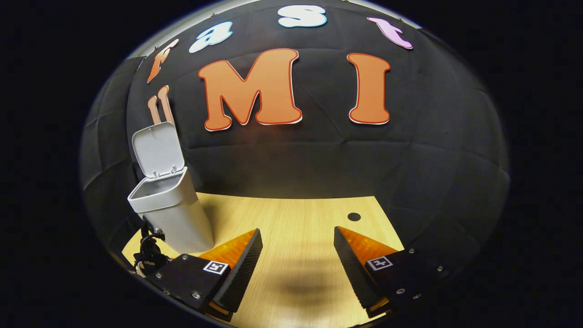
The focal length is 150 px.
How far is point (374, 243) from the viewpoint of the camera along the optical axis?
0.318 feet

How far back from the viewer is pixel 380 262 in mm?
63

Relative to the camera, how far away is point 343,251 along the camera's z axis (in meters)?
0.111

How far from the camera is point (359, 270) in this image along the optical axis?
66mm

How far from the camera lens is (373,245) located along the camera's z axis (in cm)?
9.3

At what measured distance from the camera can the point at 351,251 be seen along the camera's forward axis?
0.303 feet

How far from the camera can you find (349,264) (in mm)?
86

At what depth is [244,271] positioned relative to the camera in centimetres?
8.1
